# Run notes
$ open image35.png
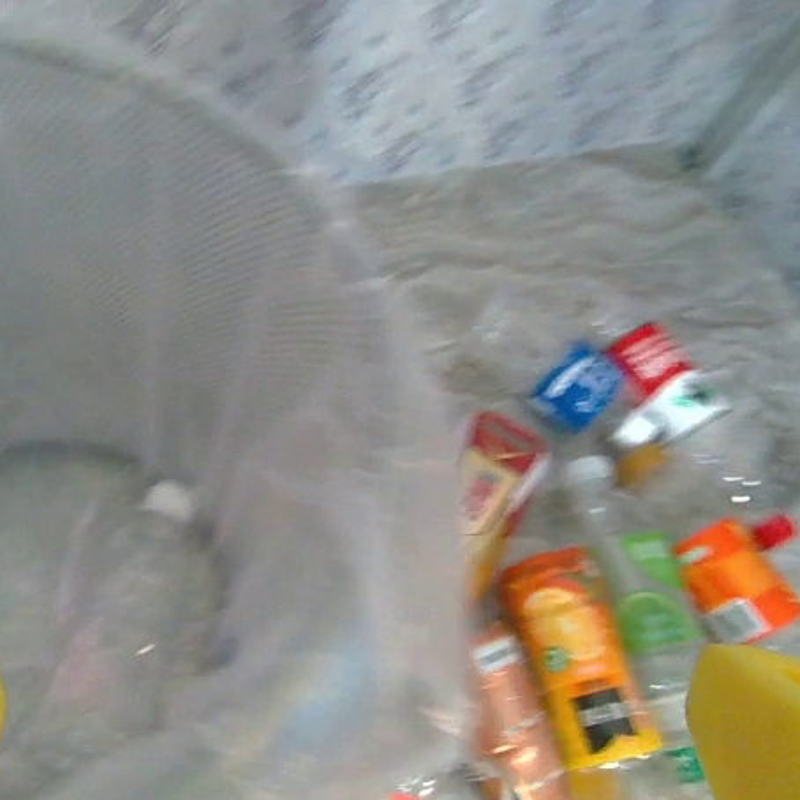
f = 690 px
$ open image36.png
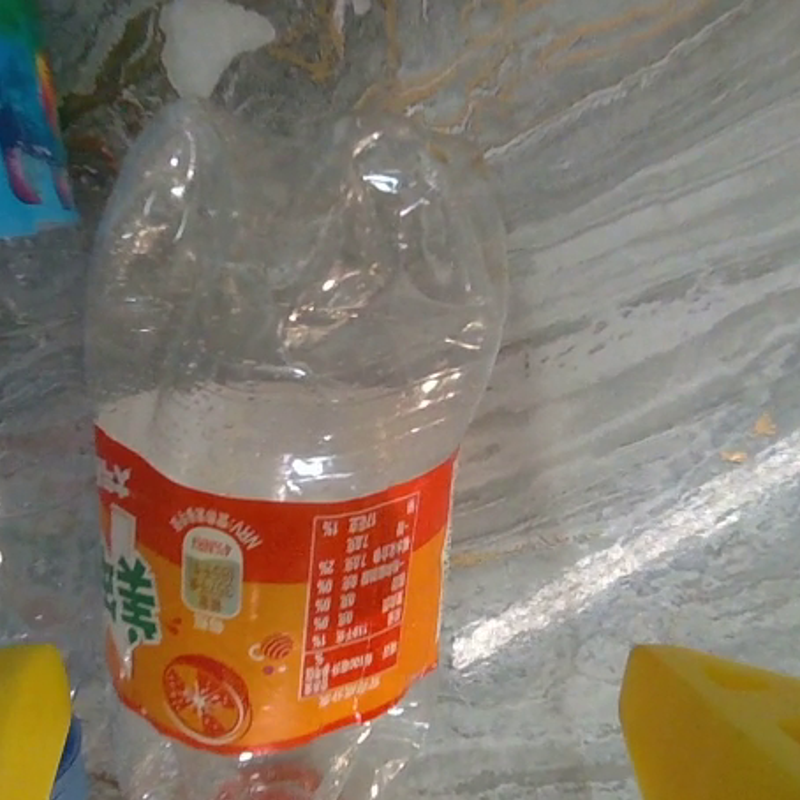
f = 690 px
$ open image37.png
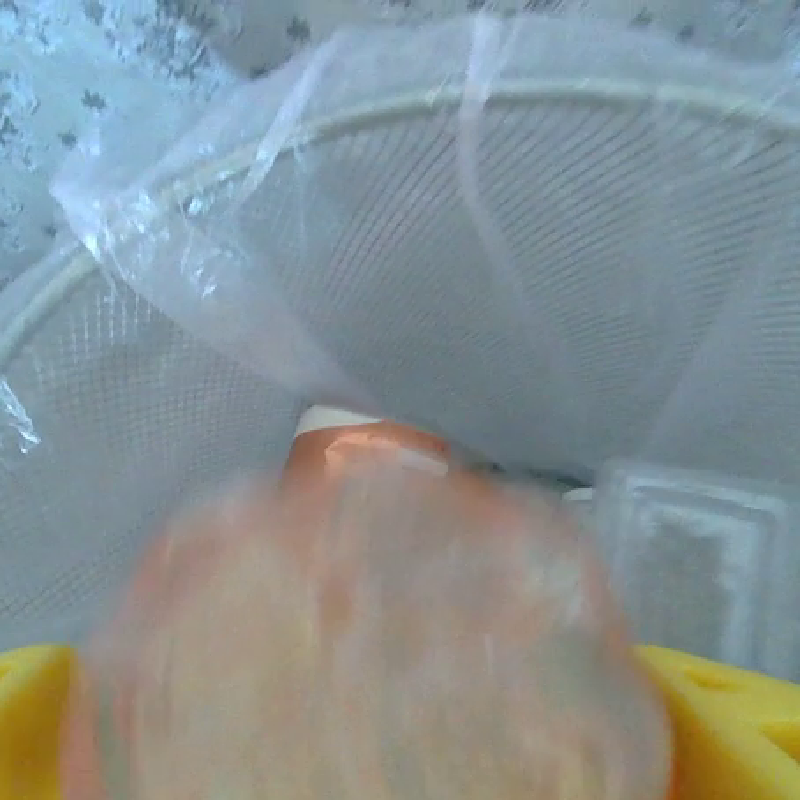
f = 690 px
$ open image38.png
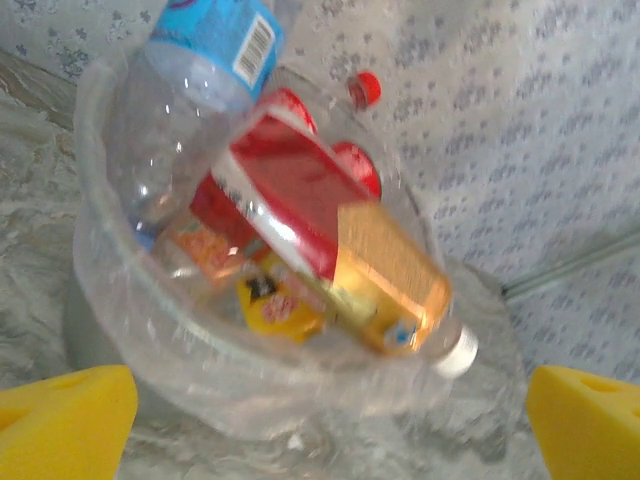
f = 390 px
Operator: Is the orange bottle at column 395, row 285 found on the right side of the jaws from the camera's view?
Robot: yes
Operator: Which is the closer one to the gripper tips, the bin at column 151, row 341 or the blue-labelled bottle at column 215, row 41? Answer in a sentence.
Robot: The bin is closer.
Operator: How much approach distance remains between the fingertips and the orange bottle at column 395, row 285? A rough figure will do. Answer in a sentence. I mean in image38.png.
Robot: That'd be 10 centimeters.
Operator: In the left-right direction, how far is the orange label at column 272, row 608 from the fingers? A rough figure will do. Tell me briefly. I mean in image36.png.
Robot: Close to 1 centimeter to the left.
